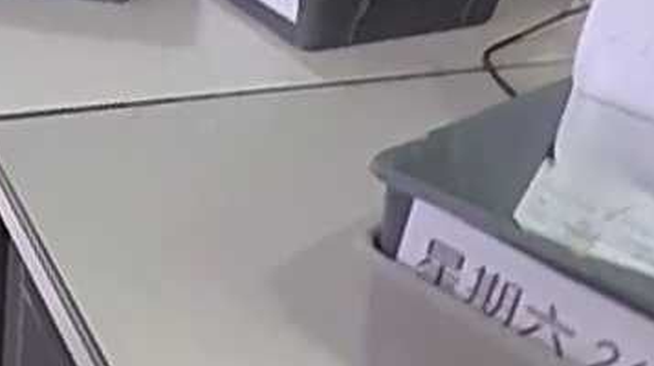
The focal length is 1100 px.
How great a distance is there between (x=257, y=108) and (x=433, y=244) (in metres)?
0.24

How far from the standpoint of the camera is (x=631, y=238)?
0.51 meters

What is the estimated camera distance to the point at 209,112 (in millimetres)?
599

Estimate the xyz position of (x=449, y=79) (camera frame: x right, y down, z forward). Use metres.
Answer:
(0.072, -0.061, 0.665)

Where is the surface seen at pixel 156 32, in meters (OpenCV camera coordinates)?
(-0.104, -0.093, 0.670)

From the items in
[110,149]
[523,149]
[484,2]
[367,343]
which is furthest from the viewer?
[484,2]

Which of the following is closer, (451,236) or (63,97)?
(451,236)

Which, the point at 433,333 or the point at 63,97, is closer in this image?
the point at 433,333

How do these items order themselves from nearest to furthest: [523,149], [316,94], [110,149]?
[523,149], [110,149], [316,94]

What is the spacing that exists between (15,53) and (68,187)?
4.26 inches

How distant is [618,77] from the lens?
0.50 meters

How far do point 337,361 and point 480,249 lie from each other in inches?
3.21

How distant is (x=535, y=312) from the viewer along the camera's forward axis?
376mm

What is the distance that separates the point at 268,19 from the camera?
0.69 m

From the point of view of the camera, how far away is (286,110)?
2.032ft

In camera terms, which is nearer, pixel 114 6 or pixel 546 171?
pixel 546 171

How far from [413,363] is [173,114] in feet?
0.77

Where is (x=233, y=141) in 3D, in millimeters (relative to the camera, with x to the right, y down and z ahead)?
(-50, -22, 593)

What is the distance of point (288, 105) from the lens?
623 millimetres

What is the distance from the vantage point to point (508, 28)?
773 millimetres

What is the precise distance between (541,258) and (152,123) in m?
0.28

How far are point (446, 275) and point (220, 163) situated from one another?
0.731 feet

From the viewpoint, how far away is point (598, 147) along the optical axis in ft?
1.68
